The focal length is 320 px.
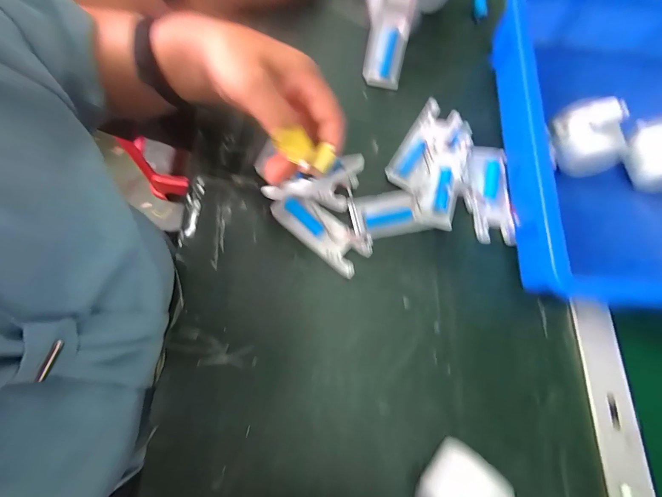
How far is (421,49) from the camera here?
421 mm

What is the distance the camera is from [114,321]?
24.0 cm

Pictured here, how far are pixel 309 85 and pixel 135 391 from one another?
0.896 ft

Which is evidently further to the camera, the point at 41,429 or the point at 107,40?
the point at 107,40

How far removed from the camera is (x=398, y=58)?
387 millimetres

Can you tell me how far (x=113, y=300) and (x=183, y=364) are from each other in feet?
0.297

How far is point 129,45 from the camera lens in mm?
280

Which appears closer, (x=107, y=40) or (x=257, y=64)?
(x=257, y=64)

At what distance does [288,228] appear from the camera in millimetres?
340

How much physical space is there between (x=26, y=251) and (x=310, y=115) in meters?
0.199

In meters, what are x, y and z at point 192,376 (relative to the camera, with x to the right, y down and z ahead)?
(-0.126, 0.117, 0.293)

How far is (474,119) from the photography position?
0.415 meters

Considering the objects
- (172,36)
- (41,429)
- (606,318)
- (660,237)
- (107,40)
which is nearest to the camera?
(41,429)

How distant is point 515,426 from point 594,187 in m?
0.274

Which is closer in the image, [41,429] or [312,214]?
[41,429]

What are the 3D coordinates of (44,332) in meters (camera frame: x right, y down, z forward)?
(-0.176, 0.052, 0.197)

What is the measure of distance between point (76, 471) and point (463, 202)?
0.401 m

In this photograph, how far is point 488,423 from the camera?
0.959 ft

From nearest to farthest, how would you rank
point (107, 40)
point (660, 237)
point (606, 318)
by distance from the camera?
point (107, 40)
point (606, 318)
point (660, 237)

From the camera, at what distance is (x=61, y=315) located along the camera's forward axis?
20.7cm

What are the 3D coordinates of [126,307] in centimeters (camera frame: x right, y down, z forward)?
(-15.9, 4.6, 25.0)

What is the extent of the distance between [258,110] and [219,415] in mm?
259

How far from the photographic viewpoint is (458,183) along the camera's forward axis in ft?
1.155
